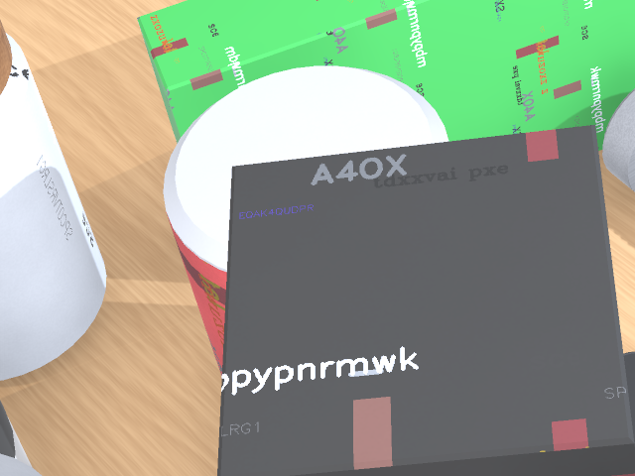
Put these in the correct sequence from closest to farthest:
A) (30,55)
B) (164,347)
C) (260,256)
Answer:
(260,256)
(164,347)
(30,55)

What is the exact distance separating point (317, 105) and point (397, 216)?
6.00 inches

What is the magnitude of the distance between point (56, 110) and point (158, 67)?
0.132 meters

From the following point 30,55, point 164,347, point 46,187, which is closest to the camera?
point 46,187

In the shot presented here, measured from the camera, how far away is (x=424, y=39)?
57.7 centimetres

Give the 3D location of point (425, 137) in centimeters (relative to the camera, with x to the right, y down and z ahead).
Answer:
(2.7, -2.5, 49.7)

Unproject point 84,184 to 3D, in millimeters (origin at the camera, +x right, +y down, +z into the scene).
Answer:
(-78, -18, 664)

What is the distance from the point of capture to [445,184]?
366 millimetres

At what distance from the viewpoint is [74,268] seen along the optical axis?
59.8 cm

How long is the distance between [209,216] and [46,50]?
0.789 ft

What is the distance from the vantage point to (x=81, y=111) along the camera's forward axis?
0.688 meters

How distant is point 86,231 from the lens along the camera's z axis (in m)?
0.608

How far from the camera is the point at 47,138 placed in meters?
0.573

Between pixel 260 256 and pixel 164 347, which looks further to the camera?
pixel 164 347

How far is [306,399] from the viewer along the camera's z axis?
1.111 feet

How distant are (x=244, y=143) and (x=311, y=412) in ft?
0.589

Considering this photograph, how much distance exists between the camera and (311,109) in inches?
20.11

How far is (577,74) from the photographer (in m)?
0.607

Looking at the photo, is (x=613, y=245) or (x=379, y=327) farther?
(x=613, y=245)

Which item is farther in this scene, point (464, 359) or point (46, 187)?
point (46, 187)

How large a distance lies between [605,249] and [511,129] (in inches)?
10.53

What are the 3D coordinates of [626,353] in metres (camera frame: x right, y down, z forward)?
(0.089, 0.033, 0.570)

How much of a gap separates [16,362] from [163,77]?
10.3cm
